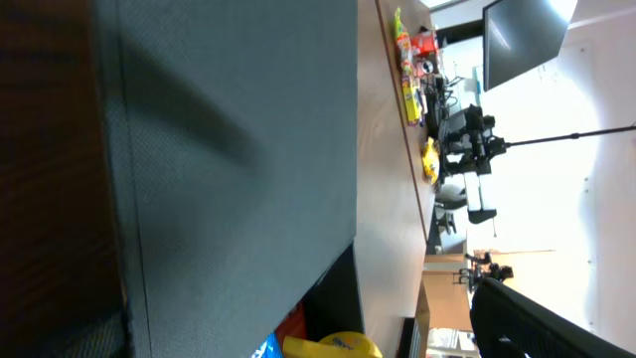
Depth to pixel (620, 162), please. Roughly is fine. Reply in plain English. Seen from the camera, pixel (620, 162) lies at a depth of 2.6 m.
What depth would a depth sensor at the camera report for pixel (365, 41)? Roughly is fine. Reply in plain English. The picture puts pixel (365, 41) at a depth of 0.7 m.
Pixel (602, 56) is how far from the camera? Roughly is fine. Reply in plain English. Pixel (602, 56) has a depth from the camera of 2.6 m.
